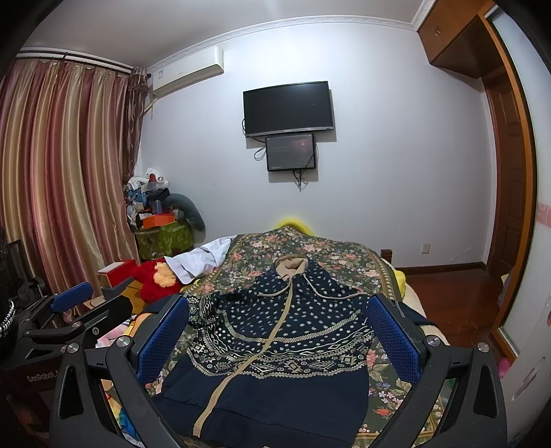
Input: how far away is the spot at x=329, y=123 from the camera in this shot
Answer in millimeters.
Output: roughly 1493 mm
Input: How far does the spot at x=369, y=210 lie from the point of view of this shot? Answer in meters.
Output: roughly 1.678 m
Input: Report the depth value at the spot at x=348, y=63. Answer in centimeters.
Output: roughly 134.1 cm
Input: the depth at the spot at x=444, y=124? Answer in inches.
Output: roughly 50.4 in
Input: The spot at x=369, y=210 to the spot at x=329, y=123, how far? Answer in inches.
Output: roughly 31.3 in
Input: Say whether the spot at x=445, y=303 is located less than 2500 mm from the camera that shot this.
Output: yep
